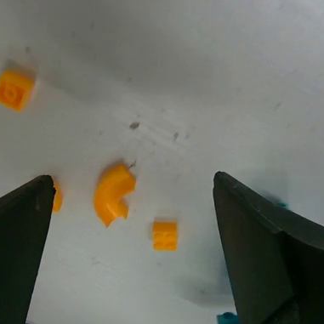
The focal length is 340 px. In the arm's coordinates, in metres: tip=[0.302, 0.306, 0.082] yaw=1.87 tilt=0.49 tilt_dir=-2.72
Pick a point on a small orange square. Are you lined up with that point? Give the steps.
Small orange square: at (164, 234)
Spot straight below the gripper: (141, 137)
Offset right in the picture: about 0.014 m
Offset up in the picture: about -0.067 m
Picture right, in the arm's axes = (cos(yaw), sin(yaw)) = (cos(1.87), sin(1.87)) = (-0.295, 0.956)
Picture up, in the arm's axes = (-sin(yaw), cos(yaw)) = (-0.956, -0.295)
Move = offset right * picture right + offset up * picture up = 0.014 * (-0.295, 0.956) + (-0.067) * (-0.956, -0.295) = (0.060, 0.033) m
Target = tip + move = (0.302, 0.306) + (0.060, 0.033) = (0.362, 0.339) m
Length of the move = sqrt(0.060^2 + 0.033^2) = 0.068 m
Lined up (within 0.02 m)? 0.068 >= 0.02, so no
